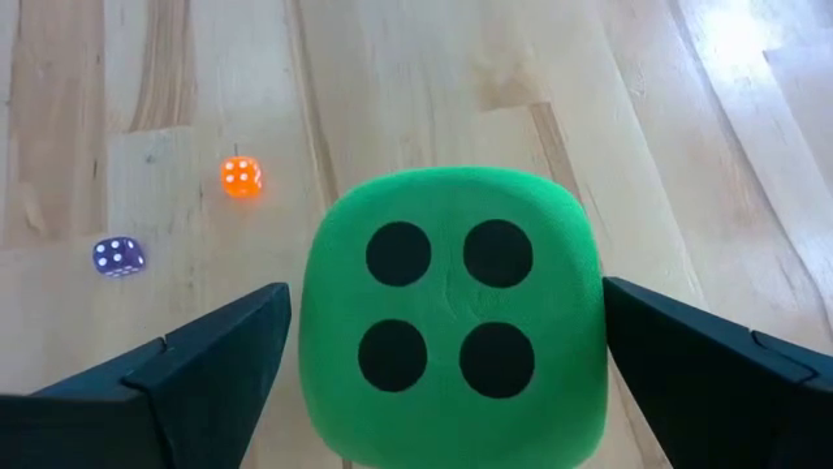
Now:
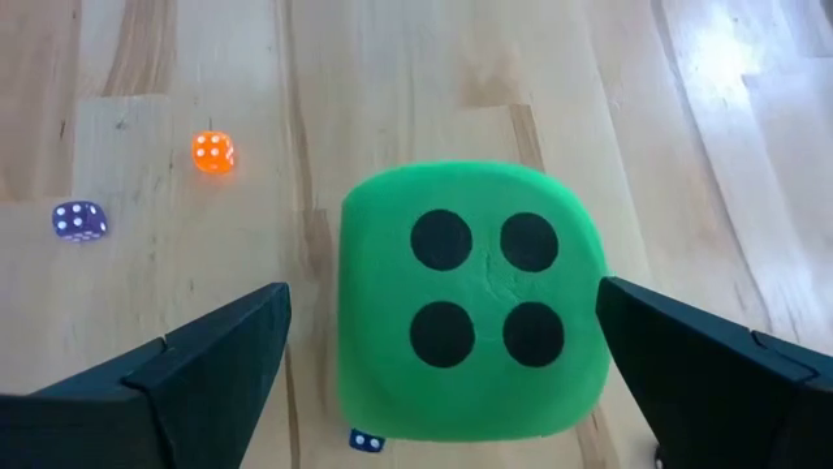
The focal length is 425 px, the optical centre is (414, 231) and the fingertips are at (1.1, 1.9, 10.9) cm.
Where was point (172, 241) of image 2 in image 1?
[208, 269]
